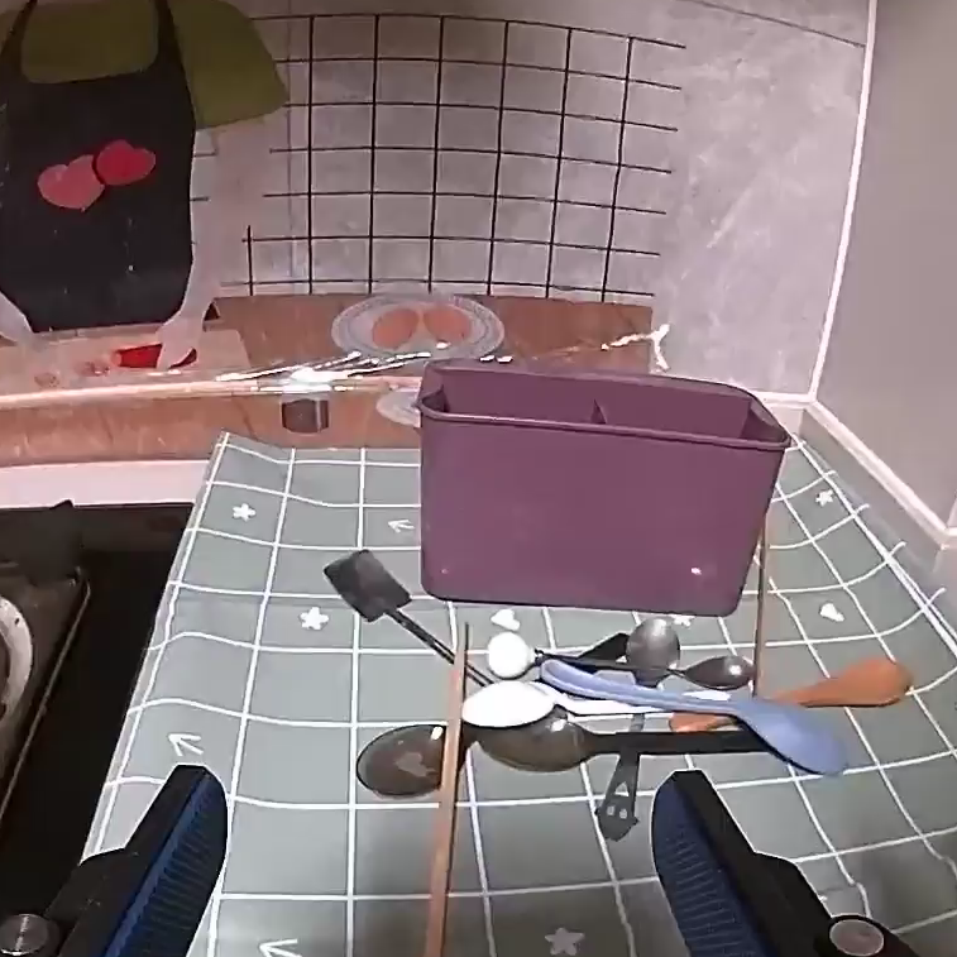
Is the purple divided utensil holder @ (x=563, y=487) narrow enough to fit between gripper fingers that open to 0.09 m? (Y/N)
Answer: N
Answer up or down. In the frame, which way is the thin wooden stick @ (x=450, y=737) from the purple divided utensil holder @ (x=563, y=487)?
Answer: down
